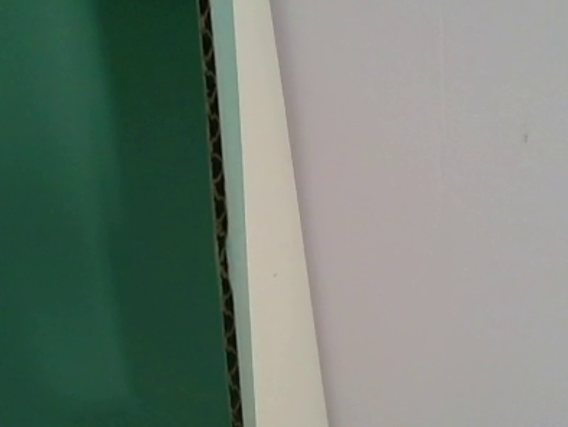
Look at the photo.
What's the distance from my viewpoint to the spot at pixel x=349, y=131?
roughly 461 mm

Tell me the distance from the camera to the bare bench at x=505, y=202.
roughly 440 mm

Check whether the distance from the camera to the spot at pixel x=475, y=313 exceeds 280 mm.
yes

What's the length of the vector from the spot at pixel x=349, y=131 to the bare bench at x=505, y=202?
roughly 131 mm

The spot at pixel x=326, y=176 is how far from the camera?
roughly 480 mm

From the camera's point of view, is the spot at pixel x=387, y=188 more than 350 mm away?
yes

